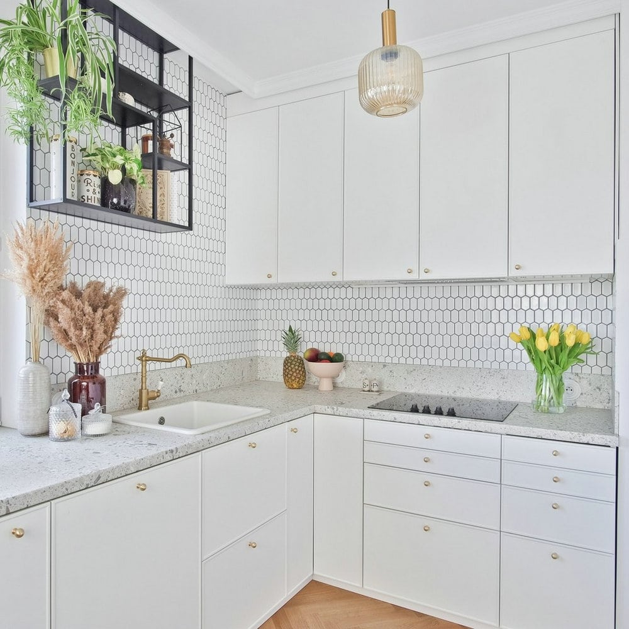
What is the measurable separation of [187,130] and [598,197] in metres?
2.02

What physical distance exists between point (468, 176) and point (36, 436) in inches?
82.3

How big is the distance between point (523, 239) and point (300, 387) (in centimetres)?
149

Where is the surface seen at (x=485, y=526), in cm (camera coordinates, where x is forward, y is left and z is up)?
(208, -71, -89)

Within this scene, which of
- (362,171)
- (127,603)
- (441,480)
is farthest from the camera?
(362,171)

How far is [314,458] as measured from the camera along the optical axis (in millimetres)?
2451

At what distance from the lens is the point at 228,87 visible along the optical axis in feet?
9.52

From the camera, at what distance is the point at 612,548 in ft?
6.13

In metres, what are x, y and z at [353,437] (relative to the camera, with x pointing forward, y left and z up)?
(2.35, -0.19, -0.58)

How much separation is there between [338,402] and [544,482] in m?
0.98

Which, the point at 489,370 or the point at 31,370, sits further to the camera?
the point at 489,370

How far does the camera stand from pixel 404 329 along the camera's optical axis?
2863 millimetres

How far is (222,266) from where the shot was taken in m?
2.99

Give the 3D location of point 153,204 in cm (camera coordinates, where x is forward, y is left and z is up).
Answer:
(216, 70, 48)

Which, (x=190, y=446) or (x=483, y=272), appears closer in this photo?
(x=190, y=446)

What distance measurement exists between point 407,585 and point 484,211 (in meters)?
1.74

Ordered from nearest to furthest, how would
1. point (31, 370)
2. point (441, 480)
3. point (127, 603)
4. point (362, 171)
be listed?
point (127, 603) < point (31, 370) < point (441, 480) < point (362, 171)

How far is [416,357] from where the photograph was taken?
284 cm

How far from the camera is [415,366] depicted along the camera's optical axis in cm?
283

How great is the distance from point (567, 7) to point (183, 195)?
6.49 feet

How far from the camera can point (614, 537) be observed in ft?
6.11

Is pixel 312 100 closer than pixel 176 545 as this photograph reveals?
No

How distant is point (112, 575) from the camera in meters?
1.44
